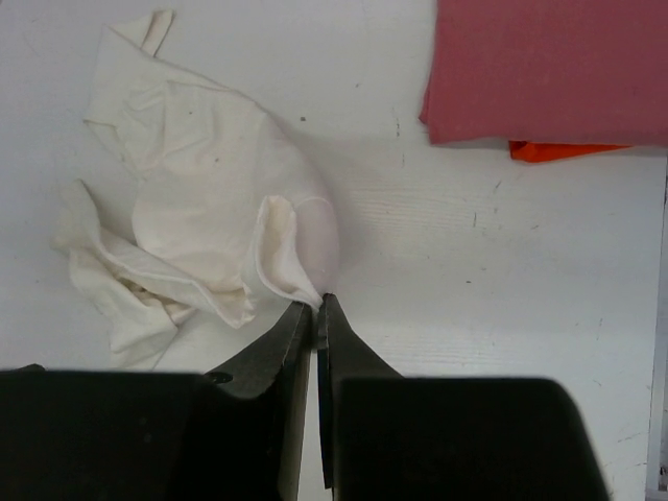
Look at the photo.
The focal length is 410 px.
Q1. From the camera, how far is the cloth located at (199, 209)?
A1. 0.464 m

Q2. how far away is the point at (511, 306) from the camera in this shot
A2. 0.447 m

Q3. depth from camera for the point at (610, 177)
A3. 0.427 m

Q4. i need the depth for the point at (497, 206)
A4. 0.447 m

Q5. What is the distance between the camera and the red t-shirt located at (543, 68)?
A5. 0.385 m

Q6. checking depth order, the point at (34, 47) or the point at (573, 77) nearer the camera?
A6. The point at (573, 77)

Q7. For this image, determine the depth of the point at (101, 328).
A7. 0.536 m

